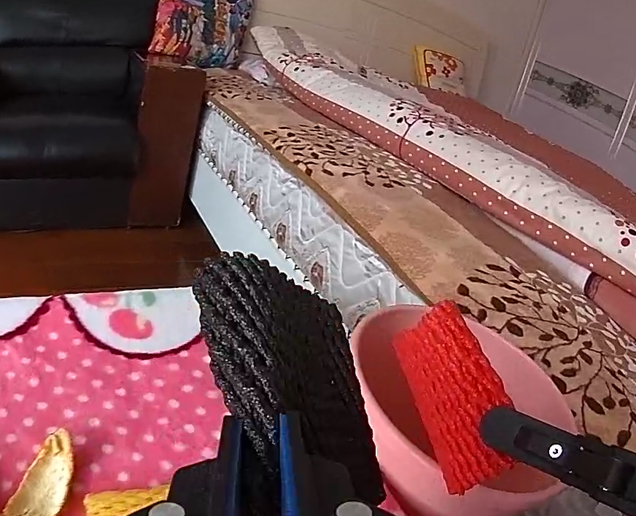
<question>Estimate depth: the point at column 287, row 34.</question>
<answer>It's roughly 1.561 m from the lens.</answer>
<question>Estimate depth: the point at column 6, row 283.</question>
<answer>It's roughly 0.999 m from the lens.</answer>
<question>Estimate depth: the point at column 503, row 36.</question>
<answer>It's roughly 2.515 m from the lens.</answer>
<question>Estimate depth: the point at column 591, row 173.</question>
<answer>It's roughly 1.492 m from the lens.</answer>
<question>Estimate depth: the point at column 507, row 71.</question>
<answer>It's roughly 2.688 m from the lens.</answer>
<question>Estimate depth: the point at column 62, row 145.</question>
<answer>It's roughly 1.111 m from the lens.</answer>
